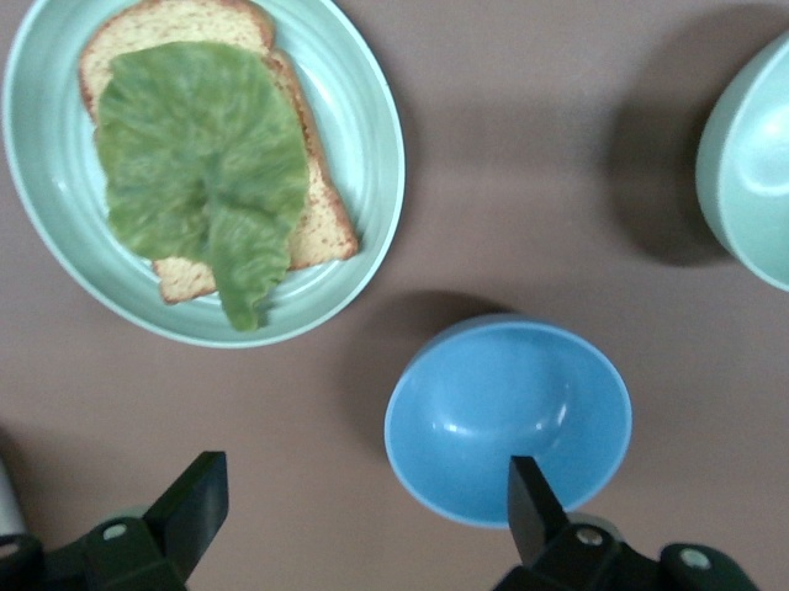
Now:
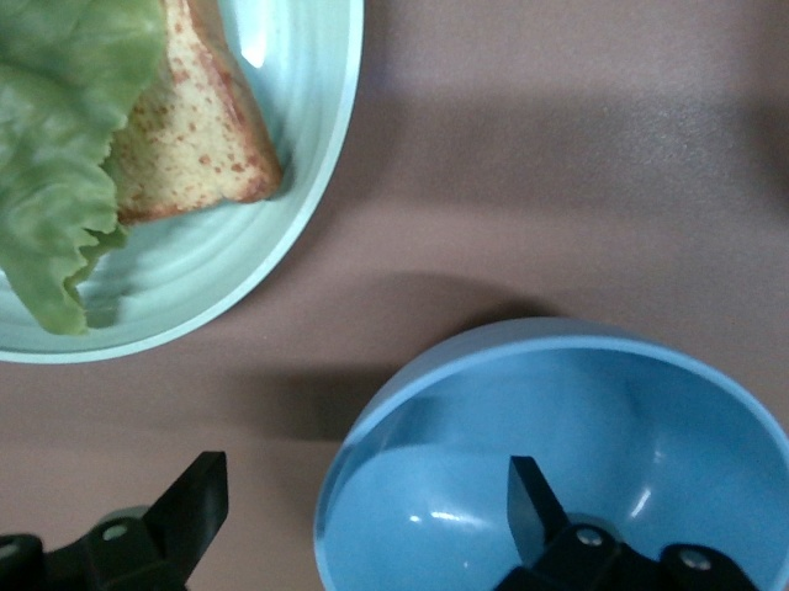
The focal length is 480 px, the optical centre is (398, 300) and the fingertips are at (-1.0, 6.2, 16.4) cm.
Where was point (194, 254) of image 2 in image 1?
[309, 284]
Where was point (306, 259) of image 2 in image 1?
[372, 285]
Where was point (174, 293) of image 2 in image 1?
[299, 306]
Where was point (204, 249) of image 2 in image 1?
[315, 282]
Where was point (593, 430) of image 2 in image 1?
[534, 374]
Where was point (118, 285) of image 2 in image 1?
[265, 303]
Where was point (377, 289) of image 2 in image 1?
[410, 300]
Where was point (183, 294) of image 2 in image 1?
[304, 307]
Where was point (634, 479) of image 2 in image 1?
[558, 401]
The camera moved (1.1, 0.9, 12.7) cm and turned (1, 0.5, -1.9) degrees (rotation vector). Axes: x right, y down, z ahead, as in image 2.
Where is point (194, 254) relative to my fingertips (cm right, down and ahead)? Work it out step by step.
In image 1: (309, 284)
Lens distortion: small
Without the rotation = (309, 284) rotated by (-1, -0.5, 1.9) degrees = (305, 289)
Disparity in x = 305 - 194 = 111 px
Pixels from centre = 305 - 398 = -93 px
Depth = (focal length * move right - pixels from centre * move ahead) / disparity = (480 * 1.1 - (-93) * 12.7) / 111 = (528 - (-1181.1)) / 111 = 1709.1 / 111 = 15.4 cm
Right of the camera = (x - centre x) * depth / focal length = (194 - 398) * 15.4 / 480 = -6.5 cm
Down from the camera = (y - centre y) * depth / focal length = (254 - 300) * 15.4 / 480 = -1.5 cm
From the fingertips = (right, down, depth) - fingertips = (-6.5, -1.5, 15.4) - (-1.0, 6.2, 16.4) = (-5.5, -7.7, -1.0) cm
If I closed now, would that point be between the fingertips? no
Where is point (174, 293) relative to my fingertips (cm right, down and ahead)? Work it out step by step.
In image 1: (299, 306)
Lens distortion: small
Without the rotation = (299, 306) rotated by (-1, -0.5, 1.9) degrees = (294, 311)
Disparity in x = 294 - 174 = 120 px
Pixels from centre = 294 - 398 = -104 px
Depth = (focal length * move right - pixels from centre * move ahead) / disparity = (480 * 1.1 - (-104) * 12.7) / 120 = (528 - (-1320.8)) / 120 = 1848.8 / 120 = 15.4 cm
Right of the camera = (x - centre x) * depth / focal length = (174 - 398) * 15.4 / 480 = -7.2 cm
Down from the camera = (y - centre y) * depth / focal length = (293 - 300) * 15.4 / 480 = -0.2 cm
From the fingertips = (right, down, depth) - fingertips = (-7.2, -0.2, 15.4) - (-1.0, 6.2, 16.4) = (-6.2, -6.4, -1.0) cm
If I closed now, would that point be between the fingertips? no
